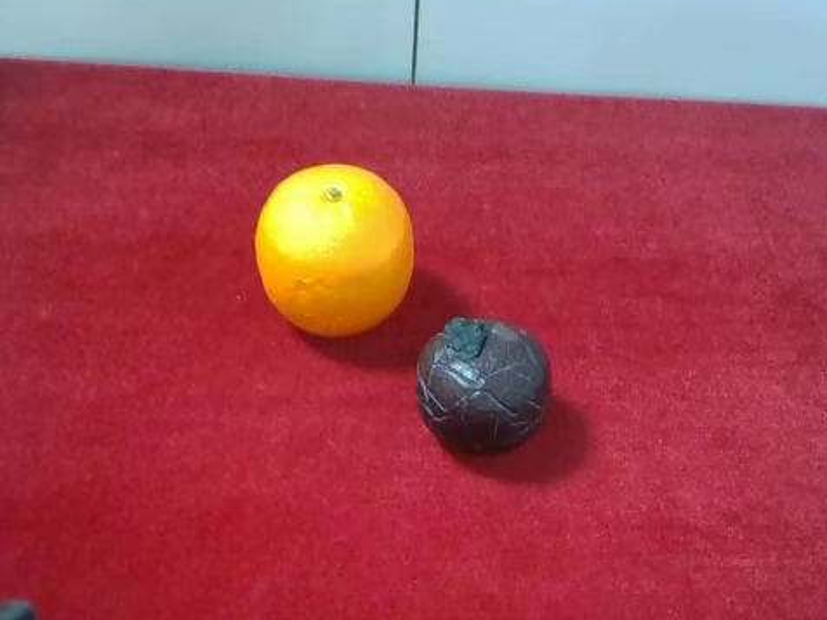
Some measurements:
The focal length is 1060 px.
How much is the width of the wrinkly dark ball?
Somewhere near 5.5 cm.
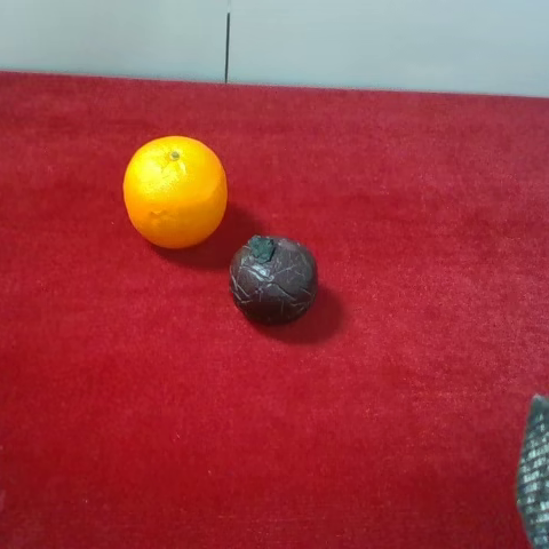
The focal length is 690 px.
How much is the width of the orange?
Somewhere near 7.1 cm.
